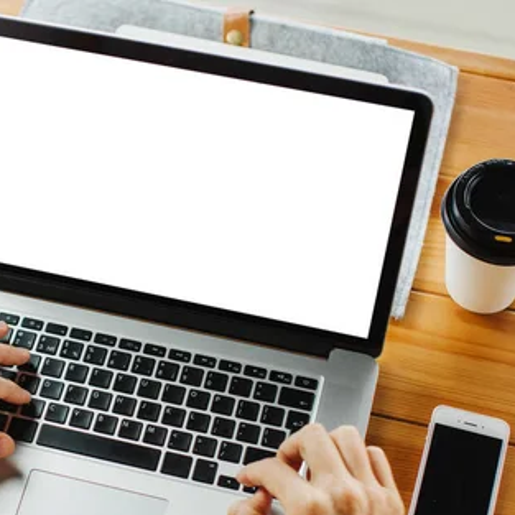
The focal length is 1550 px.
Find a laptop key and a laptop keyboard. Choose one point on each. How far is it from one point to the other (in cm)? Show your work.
Laptop key: pixel (99, 448), depth ≈ 116.1 cm
Laptop keyboard: pixel (139, 402), depth ≈ 117.4 cm
Offset across the image ≈ 4.5 cm
Depth offset = 117.4 - 116.1 = 1.3 cm
Straight-line distance = √(offset across the image² + depth offset²) = √(4.5² + 1.3²) = 4.7 cm
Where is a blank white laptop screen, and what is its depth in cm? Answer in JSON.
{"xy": [170, 180], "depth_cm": 112.5}
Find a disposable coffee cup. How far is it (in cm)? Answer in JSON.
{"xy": [497, 232], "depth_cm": 111.5}
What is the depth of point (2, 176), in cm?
115.6
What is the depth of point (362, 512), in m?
1.08
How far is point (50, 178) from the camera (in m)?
1.15
